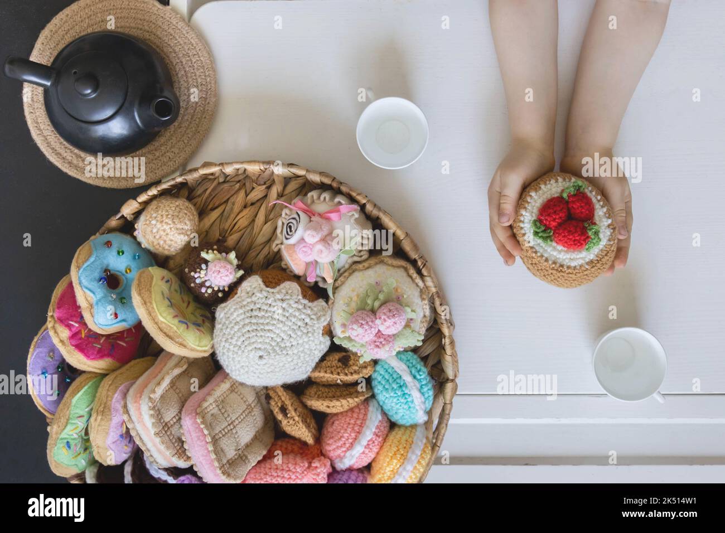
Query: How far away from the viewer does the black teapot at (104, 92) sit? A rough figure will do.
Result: The depth is 65 centimetres.
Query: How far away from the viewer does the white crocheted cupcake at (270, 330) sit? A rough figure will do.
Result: The depth is 63 centimetres.
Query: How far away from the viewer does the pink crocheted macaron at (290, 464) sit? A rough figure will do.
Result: The depth is 64 centimetres.
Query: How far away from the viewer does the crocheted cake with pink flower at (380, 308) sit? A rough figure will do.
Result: The depth is 63 centimetres.
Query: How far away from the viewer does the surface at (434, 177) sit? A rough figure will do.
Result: The depth is 71 centimetres.
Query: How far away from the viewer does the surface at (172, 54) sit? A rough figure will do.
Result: The depth is 71 centimetres.
